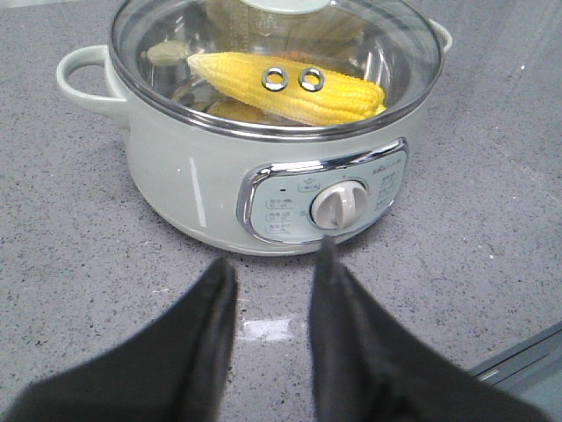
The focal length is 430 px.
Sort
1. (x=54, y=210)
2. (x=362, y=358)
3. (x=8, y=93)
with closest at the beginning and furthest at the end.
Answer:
(x=362, y=358), (x=54, y=210), (x=8, y=93)

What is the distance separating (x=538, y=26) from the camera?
65.9 cm

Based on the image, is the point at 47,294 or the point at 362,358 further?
the point at 47,294

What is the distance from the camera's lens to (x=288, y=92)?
1.165 feet

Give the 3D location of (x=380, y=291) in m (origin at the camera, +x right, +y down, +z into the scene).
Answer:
(0.076, 0.077, 0.331)

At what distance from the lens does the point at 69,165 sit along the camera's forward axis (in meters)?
0.40

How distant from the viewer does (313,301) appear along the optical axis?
4.85 inches

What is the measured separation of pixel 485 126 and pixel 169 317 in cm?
47.8

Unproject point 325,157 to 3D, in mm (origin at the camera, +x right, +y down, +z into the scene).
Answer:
(26, -20, 254)

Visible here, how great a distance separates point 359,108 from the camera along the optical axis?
34.4cm

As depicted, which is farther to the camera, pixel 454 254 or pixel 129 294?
pixel 454 254

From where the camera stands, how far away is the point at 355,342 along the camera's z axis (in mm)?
81

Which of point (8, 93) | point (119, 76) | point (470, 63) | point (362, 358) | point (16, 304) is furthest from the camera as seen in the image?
point (470, 63)

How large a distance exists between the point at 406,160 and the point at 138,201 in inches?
8.92

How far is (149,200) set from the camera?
32.9cm

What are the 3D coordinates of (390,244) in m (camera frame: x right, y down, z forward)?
(0.091, 0.045, 0.362)

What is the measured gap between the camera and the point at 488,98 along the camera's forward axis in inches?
20.42

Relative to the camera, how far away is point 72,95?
27.4cm

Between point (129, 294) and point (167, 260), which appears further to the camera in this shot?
point (167, 260)

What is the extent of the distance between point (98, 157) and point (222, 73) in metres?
0.14

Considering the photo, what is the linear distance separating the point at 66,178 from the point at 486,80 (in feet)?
1.62

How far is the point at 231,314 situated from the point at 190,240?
25.4 cm

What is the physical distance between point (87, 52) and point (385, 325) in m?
0.30
